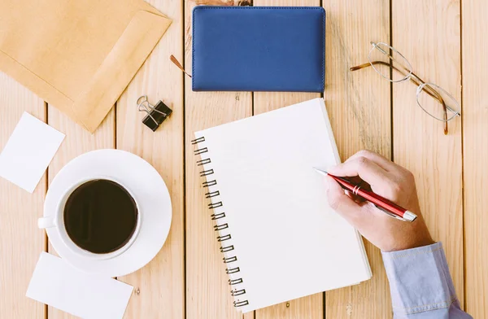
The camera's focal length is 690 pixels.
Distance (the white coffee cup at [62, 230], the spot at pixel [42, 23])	25.3 centimeters
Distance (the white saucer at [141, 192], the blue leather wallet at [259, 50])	21.8 centimeters
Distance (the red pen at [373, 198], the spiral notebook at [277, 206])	12.1 centimeters
